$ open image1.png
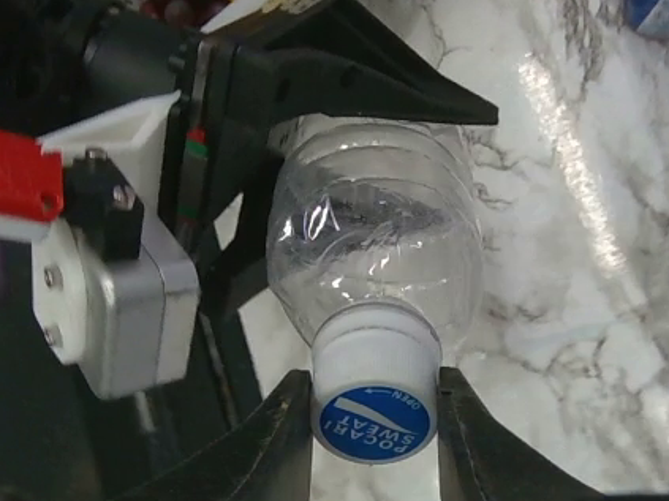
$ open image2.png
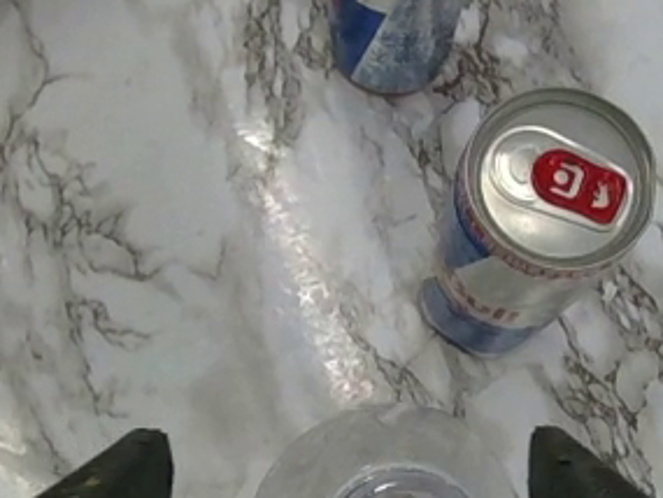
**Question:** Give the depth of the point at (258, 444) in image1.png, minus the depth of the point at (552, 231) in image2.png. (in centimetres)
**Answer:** -14.0 cm

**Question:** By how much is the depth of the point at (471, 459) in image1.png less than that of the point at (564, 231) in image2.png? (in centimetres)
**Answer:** 15.0 cm

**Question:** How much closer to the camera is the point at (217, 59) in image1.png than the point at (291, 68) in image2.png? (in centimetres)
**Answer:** 21.7 cm

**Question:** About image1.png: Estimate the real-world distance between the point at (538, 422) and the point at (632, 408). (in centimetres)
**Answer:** about 6.0 cm

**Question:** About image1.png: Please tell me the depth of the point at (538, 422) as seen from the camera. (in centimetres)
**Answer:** about 38.9 cm

